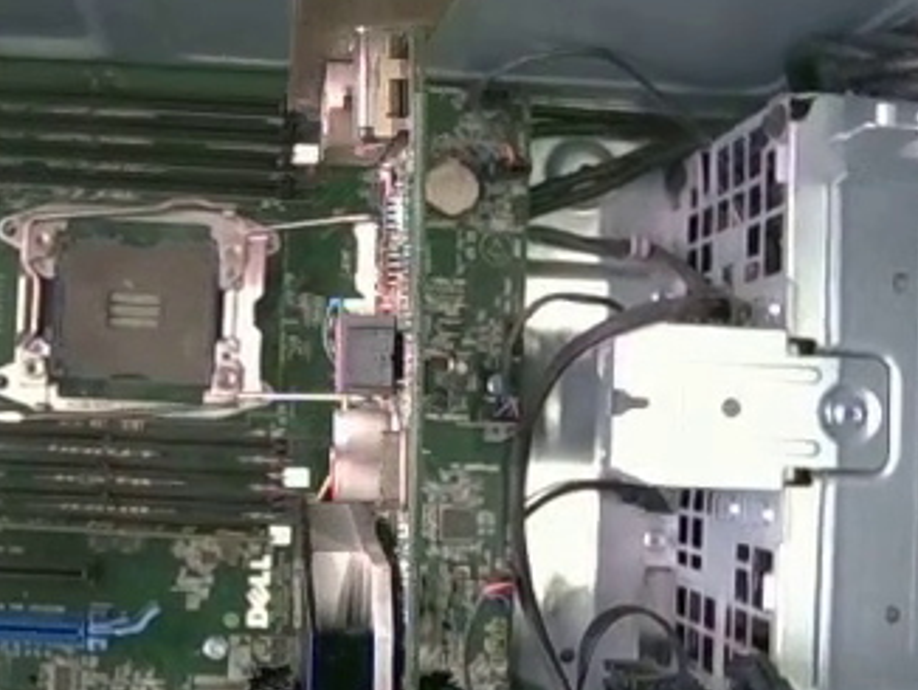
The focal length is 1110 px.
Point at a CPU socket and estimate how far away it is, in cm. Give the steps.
Position in the image: (133, 294)
Edges: (18, 308), (254, 308)
Apparent size = 254 - 18 = 236 px
True size: about 8.6 cm
Distance = focal length * true size / apparent size = 1110 * 8.6 / 236 = 40.4 cm
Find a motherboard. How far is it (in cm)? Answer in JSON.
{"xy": [60, 333], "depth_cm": 40.3}
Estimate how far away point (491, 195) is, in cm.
41.3
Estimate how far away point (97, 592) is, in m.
0.40
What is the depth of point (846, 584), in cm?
33.0
